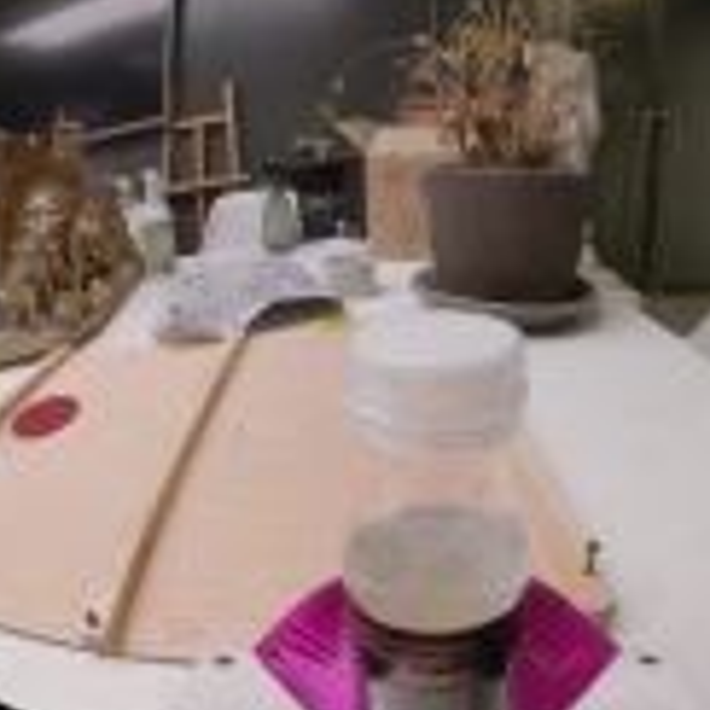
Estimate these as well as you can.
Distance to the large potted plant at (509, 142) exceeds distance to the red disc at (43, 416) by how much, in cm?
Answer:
Approximately 11.1 centimetres.
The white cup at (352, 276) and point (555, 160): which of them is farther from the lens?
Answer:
The white cup at (352, 276) is deeper.
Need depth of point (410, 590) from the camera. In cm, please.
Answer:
Around 9.6 centimetres.
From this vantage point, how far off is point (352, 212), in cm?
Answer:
Roughly 238.7 centimetres.
